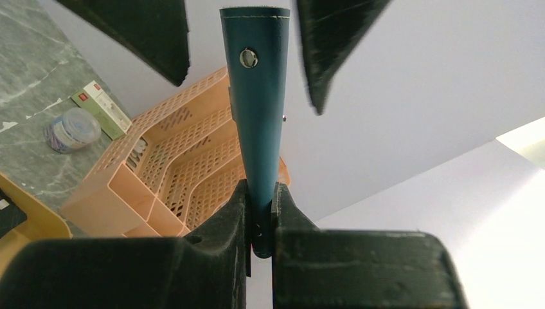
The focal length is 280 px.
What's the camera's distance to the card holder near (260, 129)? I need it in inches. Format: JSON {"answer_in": 4.1}
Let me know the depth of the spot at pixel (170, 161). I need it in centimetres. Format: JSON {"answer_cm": 56.7}
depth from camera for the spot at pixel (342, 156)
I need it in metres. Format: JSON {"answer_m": 0.801}
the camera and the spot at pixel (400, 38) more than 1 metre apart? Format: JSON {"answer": false}
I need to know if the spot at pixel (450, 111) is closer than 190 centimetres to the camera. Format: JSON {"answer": true}
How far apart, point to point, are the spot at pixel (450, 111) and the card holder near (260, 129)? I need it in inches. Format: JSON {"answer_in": 32.3}
